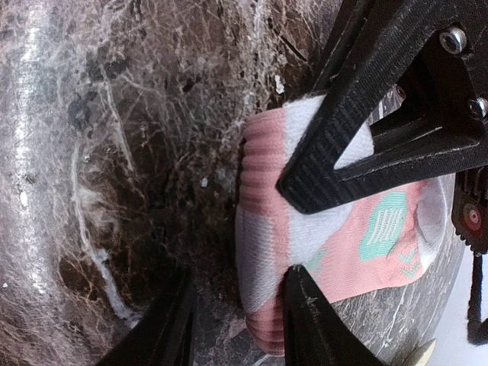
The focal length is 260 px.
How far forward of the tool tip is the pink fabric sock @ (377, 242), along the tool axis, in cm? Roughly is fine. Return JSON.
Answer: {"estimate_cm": 5}
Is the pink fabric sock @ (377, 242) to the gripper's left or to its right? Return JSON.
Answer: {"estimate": "right"}
